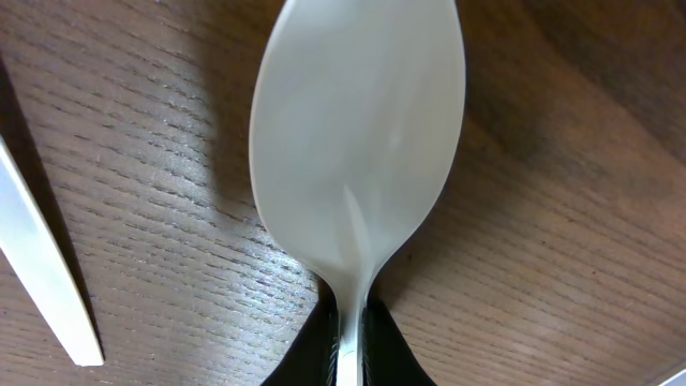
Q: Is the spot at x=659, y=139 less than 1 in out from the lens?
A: nope
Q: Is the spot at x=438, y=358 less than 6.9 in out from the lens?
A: yep
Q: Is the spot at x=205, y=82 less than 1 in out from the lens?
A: nope
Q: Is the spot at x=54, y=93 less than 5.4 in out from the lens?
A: yep
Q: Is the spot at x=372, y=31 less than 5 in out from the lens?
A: yep
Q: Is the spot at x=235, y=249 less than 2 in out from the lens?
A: nope
